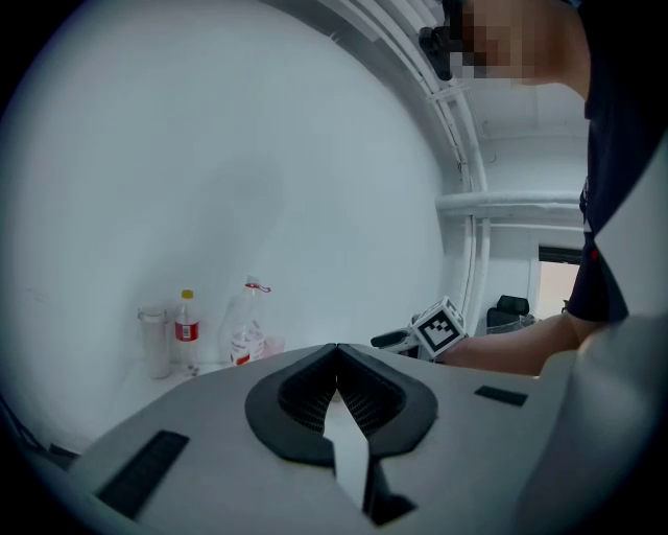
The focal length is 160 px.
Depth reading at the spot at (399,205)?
Approximately 100.0 cm.
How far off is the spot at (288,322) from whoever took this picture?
About 56.0 cm.
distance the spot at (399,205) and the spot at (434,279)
Around 108.9 cm, point to point.
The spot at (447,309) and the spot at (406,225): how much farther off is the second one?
86.2 cm more distance.
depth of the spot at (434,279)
The depth is 161.9 cm.
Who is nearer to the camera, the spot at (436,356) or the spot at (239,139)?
The spot at (436,356) is closest.
